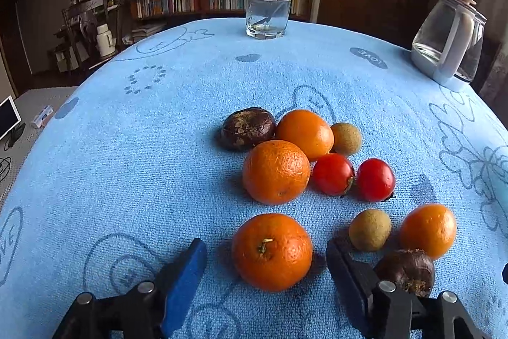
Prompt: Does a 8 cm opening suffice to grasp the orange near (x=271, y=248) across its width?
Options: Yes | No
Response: Yes

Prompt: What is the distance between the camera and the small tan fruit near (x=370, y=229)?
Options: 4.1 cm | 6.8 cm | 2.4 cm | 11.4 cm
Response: 11.4 cm

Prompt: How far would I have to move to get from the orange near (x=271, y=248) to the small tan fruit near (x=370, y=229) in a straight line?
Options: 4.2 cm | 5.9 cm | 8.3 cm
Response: 5.9 cm

